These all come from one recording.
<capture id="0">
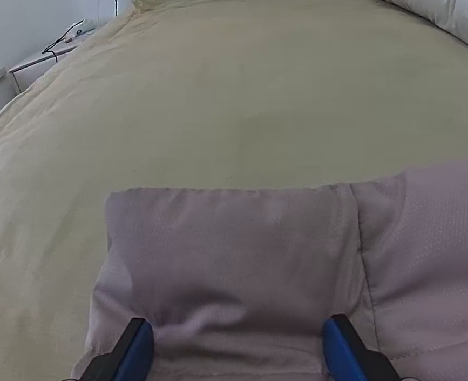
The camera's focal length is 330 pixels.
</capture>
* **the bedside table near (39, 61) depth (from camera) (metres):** 1.186
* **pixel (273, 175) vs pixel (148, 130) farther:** pixel (148, 130)
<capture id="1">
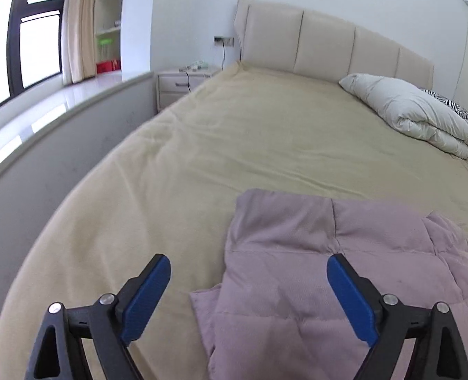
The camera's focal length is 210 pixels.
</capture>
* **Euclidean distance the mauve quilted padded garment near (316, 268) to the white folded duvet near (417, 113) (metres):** 1.048
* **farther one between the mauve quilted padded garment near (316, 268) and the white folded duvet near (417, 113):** white folded duvet
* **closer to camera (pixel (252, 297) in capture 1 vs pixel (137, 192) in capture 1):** pixel (252, 297) in capture 1
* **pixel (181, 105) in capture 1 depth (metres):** 0.615
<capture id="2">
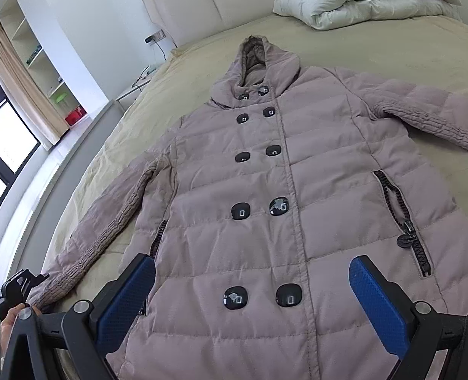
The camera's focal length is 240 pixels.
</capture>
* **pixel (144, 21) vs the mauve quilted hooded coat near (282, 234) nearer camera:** mauve quilted hooded coat near (282, 234)
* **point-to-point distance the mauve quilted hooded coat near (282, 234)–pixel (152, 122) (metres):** 0.671
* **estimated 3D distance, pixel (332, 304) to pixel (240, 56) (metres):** 0.713
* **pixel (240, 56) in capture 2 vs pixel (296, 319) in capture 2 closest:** pixel (296, 319) in capture 2
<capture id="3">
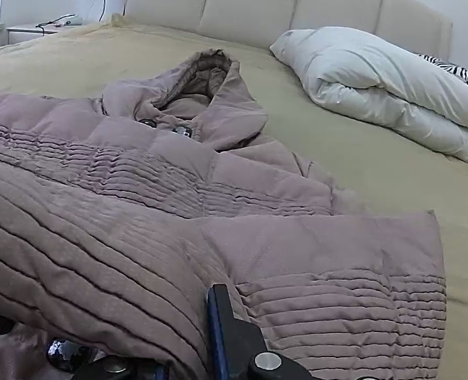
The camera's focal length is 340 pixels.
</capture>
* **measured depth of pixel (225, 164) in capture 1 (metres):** 0.371
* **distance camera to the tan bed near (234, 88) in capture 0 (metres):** 0.362
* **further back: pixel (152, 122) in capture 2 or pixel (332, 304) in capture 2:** pixel (152, 122) in capture 2
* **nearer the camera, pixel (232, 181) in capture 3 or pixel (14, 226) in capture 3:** pixel (14, 226) in capture 3
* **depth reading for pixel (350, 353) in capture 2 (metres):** 0.155
